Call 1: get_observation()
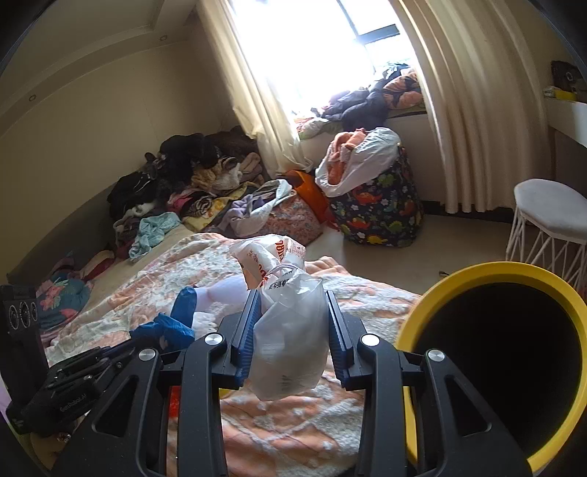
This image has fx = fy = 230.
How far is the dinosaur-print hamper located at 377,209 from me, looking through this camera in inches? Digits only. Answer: 39.6
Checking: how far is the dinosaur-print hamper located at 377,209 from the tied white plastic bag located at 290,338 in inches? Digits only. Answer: 40.1
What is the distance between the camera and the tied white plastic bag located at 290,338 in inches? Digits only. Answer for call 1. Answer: 3.8
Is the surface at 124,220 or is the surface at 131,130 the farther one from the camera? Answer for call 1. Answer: surface at 131,130
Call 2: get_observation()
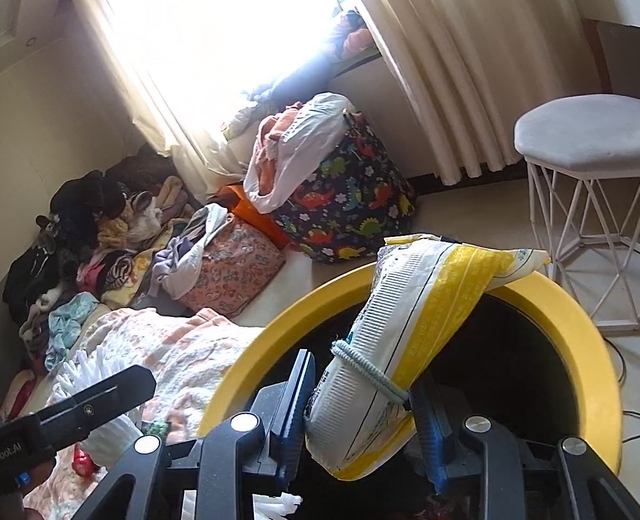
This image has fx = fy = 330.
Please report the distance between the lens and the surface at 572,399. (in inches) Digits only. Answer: 4.4
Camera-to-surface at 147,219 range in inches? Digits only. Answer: 63.1
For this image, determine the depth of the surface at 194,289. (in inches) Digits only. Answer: 53.6
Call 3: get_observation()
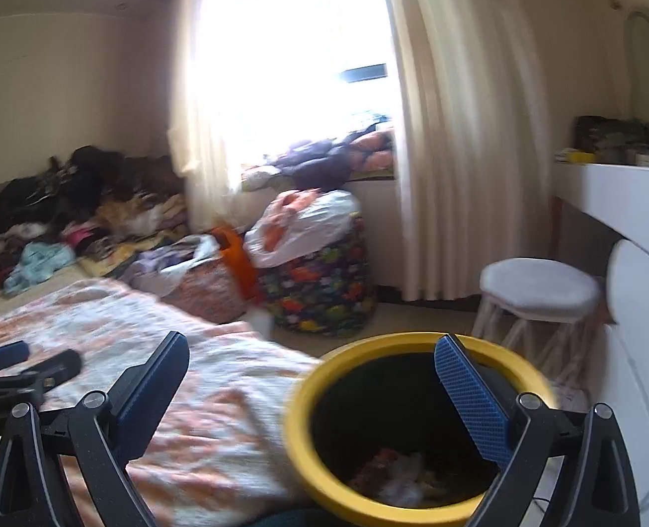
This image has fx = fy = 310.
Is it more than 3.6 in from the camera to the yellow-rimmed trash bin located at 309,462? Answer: Yes
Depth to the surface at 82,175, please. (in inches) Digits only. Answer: 52.1
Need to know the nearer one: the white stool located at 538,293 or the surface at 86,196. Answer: white stool located at 538,293
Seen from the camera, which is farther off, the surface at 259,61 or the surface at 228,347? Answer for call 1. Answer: surface at 259,61
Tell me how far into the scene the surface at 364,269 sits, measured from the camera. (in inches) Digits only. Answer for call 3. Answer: 49.3
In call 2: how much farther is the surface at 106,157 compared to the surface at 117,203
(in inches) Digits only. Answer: 25.3
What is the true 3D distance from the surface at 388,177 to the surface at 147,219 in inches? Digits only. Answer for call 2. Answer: 50.0
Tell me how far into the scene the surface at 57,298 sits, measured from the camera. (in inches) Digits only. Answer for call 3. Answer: 25.7
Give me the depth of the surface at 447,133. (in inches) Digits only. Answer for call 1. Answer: 29.7
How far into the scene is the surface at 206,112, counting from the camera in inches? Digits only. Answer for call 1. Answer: 85.2
